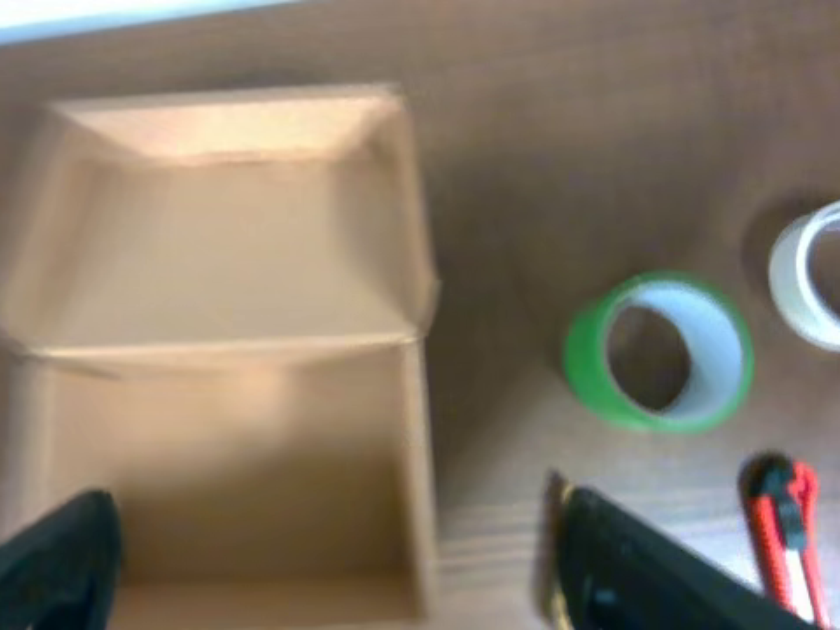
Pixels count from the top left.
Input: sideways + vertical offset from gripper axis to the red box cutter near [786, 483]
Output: Right: 269 millimeters, down: 171 millimeters.
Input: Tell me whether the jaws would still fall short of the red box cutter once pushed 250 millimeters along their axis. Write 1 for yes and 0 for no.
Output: 0
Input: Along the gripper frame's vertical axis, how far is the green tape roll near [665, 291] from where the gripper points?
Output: Down: 62 millimeters.
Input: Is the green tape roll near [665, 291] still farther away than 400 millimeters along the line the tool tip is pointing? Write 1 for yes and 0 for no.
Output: 0
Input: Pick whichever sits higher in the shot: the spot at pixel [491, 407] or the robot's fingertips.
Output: The spot at pixel [491, 407].
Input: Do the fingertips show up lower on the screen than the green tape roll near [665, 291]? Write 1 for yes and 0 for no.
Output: 1.
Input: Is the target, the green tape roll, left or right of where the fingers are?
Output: Right.
